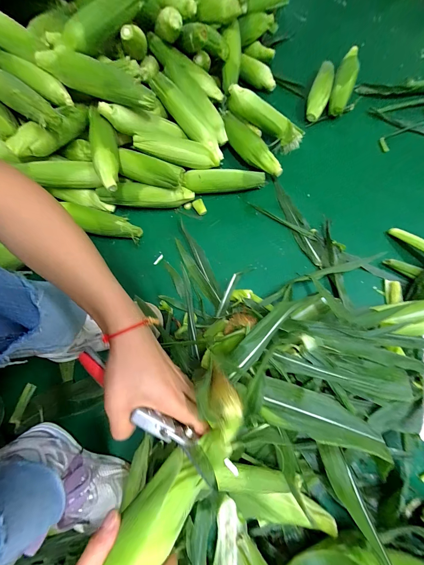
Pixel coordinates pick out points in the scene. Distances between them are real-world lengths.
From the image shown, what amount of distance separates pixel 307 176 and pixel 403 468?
0.621 metres

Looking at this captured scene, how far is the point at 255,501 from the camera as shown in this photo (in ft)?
1.139

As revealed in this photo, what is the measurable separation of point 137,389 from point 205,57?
79.2 cm

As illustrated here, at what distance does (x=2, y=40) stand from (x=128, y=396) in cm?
78.8

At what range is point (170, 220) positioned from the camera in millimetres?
590

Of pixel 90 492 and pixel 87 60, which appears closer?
pixel 90 492

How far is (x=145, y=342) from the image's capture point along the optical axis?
240 mm

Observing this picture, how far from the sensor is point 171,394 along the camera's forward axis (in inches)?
9.17

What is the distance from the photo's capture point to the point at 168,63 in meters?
0.568

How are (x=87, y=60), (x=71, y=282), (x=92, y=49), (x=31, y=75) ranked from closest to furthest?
(x=71, y=282) < (x=87, y=60) < (x=31, y=75) < (x=92, y=49)

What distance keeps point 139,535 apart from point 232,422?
0.117 meters

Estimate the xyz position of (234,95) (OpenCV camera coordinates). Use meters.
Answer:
(0.055, -0.462, 0.575)

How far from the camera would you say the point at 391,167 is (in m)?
0.596

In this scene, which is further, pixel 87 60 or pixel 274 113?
pixel 274 113

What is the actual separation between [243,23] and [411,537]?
3.842 feet

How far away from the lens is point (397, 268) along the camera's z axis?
19.56 inches

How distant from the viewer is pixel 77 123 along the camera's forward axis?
0.525 meters

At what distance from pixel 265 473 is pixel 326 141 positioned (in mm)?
775

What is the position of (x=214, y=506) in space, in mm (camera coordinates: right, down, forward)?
(4, 346, 358)

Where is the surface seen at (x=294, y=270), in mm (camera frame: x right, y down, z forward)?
(186, -28, 524)

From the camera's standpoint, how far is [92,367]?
24.6 centimetres

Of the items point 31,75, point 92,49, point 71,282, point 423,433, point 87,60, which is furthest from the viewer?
point 92,49

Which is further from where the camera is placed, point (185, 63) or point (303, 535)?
point (185, 63)
